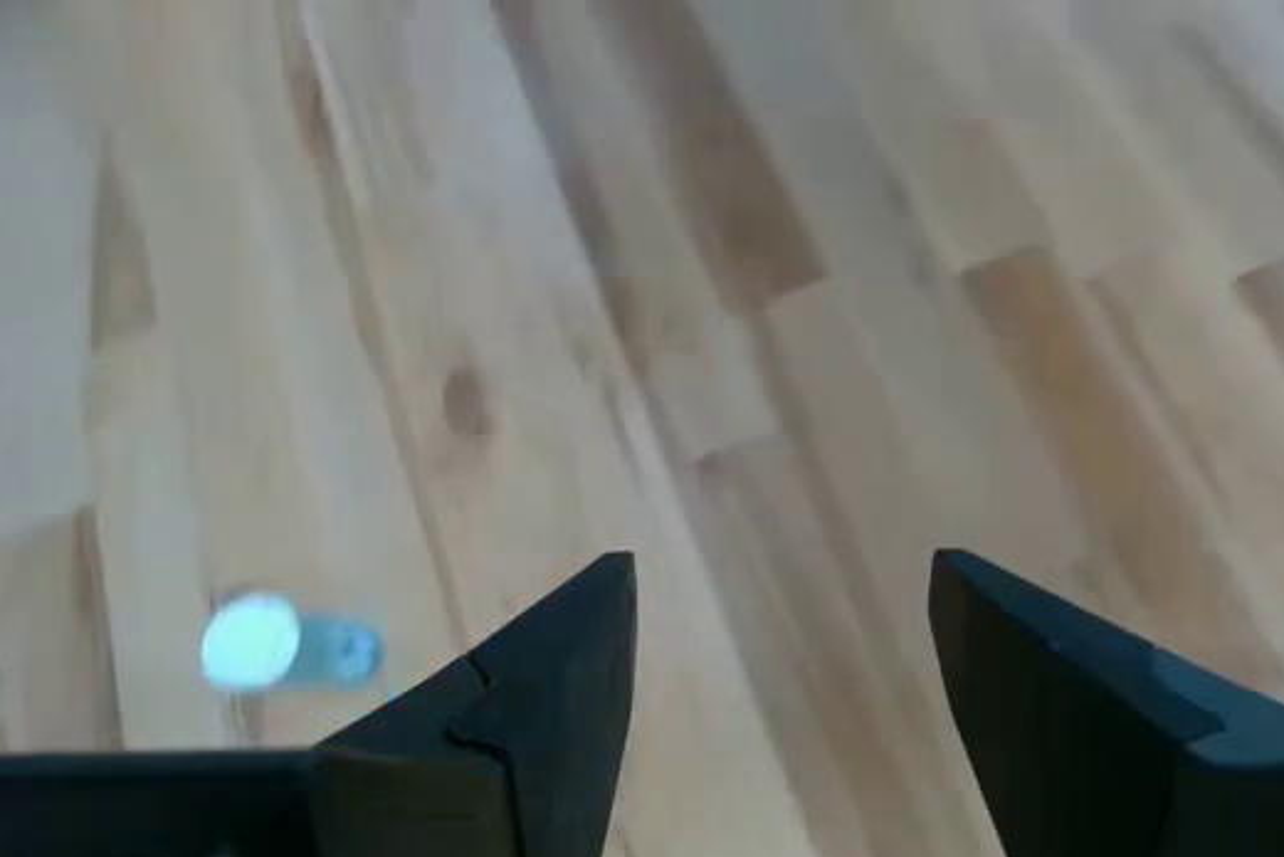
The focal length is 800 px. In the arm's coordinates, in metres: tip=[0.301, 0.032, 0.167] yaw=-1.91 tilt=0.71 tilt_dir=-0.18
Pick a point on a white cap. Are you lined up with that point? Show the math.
White cap: at (255, 628)
Where the gripper would land if lowered straight down: (820, 671)
Gap right in the picture ~ -0.164 m
Gap up in the picture ~ 0.009 m
Picture right, in the arm's axes = (cos(yaw), sin(yaw)) = (cos(-1.91), sin(-1.91)) = (-0.333, -0.943)
Picture up, in the arm's axes = (-sin(yaw), cos(yaw)) = (0.943, -0.333)
Move = gap right * picture right + gap up * picture up = -0.164 * (-0.333, -0.943) + 0.009 * (0.943, -0.333) = (0.063, 0.152) m
New position = tip + move = (0.301, 0.032) + (0.063, 0.152) = (0.364, 0.184) m
Length of the move = sqrt(0.063**2 + 0.152**2) = 0.165 m
Lined up (within 0.02 m)? 0.165 >= 0.02, so no
